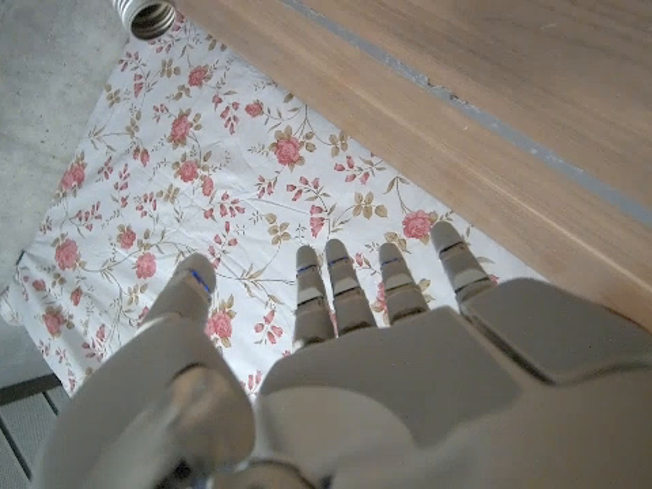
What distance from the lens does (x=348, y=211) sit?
1.917 ft

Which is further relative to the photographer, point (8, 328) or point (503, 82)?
point (8, 328)

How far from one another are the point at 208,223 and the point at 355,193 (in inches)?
12.75

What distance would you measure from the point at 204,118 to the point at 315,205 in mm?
337

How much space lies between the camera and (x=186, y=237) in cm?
65.3

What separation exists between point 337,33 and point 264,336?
1.551ft

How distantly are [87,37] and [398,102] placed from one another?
886 mm

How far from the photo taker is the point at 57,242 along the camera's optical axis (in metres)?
0.740

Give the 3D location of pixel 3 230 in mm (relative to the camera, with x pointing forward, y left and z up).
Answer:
(817, 1002, 41)

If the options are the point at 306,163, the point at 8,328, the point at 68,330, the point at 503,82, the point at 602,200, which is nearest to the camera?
the point at 503,82

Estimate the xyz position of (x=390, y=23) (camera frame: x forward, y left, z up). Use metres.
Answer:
(0.270, -0.052, 0.172)

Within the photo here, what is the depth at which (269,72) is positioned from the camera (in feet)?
1.972

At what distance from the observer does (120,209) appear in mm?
706

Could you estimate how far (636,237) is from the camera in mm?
294

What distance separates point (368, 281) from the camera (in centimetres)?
56.1

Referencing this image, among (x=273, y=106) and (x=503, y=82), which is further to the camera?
(x=273, y=106)

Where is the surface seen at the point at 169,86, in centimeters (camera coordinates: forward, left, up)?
(71.0, 39.0, 35.9)

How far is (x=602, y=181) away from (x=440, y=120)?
14.2 cm

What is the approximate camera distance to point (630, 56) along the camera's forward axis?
0.588 feet

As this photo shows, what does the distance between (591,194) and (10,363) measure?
5.973ft

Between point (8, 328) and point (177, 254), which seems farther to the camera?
point (8, 328)

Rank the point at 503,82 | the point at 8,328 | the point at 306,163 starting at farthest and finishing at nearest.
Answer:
1. the point at 8,328
2. the point at 306,163
3. the point at 503,82

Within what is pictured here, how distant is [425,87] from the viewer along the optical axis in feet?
1.021
